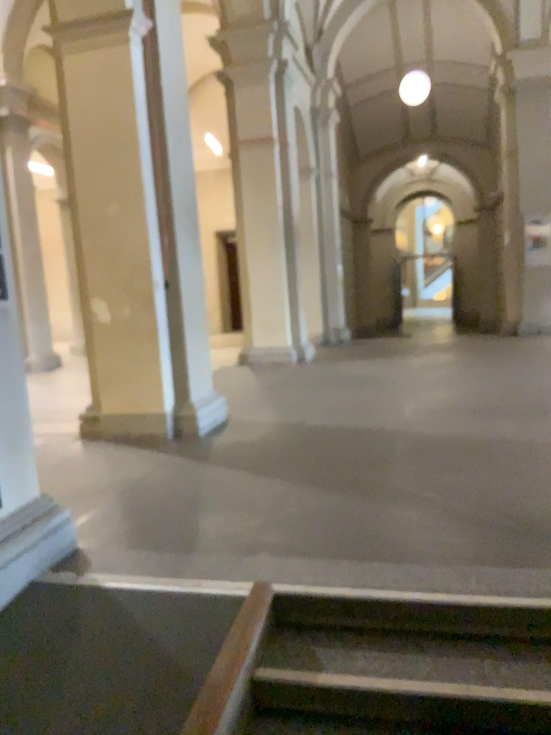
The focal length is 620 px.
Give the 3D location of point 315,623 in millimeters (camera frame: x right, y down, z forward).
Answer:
(157, 997, 2344)

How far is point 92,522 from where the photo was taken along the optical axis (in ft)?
10.5

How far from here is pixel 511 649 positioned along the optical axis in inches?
84.6

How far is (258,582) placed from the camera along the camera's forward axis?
2.37 m

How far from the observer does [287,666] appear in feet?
6.95

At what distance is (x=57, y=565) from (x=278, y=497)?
1223 millimetres

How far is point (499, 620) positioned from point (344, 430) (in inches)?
99.8

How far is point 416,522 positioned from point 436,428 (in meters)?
1.78

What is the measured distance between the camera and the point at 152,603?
2363 mm

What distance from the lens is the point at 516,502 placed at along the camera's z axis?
3068 millimetres

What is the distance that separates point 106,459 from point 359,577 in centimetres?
247

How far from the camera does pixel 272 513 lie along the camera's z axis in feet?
10.4

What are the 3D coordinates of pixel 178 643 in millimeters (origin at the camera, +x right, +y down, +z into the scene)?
(-327, 964, 2104)

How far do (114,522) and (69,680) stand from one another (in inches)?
47.9

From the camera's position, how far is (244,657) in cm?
202

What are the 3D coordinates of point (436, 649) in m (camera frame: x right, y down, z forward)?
(0.57, 1.01, 2.17)

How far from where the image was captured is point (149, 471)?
4.07m
